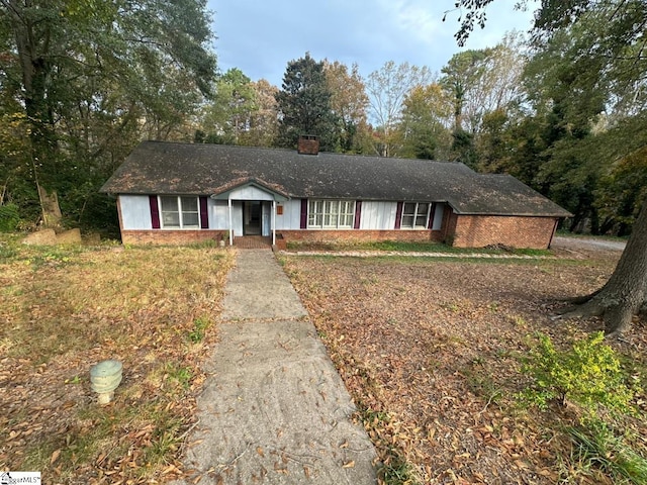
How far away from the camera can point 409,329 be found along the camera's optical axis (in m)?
5.44

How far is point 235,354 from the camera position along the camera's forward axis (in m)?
4.37

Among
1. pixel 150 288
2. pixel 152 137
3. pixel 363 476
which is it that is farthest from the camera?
pixel 152 137

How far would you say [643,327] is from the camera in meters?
5.20

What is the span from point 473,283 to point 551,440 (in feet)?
19.5

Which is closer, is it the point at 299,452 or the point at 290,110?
the point at 299,452

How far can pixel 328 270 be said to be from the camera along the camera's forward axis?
9.16 meters

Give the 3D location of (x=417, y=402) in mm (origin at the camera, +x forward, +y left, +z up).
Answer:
(3555, -1188, -2036)

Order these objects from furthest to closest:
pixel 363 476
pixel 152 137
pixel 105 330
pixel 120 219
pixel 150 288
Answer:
pixel 152 137
pixel 120 219
pixel 150 288
pixel 105 330
pixel 363 476

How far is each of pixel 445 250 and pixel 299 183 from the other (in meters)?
7.86

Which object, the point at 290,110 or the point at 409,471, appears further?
the point at 290,110

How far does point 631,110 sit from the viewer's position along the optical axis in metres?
13.9

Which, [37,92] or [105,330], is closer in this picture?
[105,330]

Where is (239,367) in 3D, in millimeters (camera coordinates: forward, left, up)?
(4062, 1226, -1813)

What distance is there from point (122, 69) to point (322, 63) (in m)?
22.9

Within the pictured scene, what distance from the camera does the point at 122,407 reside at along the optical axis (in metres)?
3.20

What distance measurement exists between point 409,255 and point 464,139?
1704 centimetres

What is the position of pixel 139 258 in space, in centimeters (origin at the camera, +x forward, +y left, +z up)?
(898, 592, -50)

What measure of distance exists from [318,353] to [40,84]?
16374 millimetres

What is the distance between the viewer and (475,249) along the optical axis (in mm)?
14242

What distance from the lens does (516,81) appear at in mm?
25281

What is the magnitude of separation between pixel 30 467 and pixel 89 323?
2877 mm

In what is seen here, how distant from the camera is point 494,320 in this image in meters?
5.98
